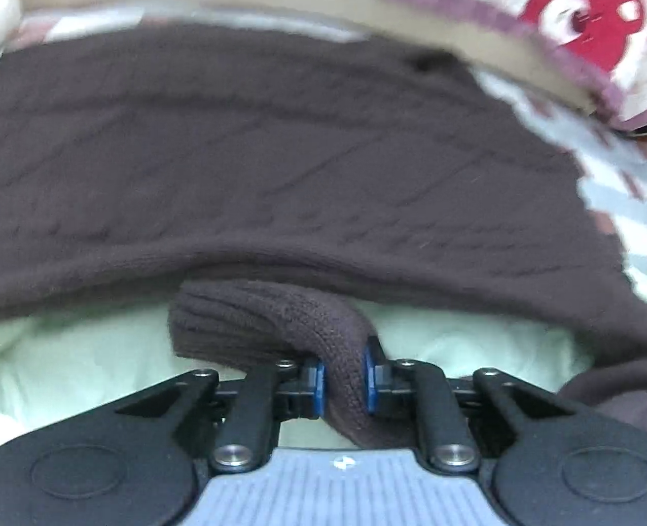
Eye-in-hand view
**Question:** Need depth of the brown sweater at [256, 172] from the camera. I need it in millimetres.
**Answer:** ~280 millimetres

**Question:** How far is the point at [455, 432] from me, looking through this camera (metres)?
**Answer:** ~0.069 metres

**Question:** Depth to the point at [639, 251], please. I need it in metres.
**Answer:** ~0.412 metres

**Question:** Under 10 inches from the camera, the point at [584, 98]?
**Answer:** no

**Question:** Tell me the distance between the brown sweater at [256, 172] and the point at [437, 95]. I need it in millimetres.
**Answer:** ~244 millimetres

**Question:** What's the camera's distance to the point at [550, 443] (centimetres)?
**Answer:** ~6.1 centimetres

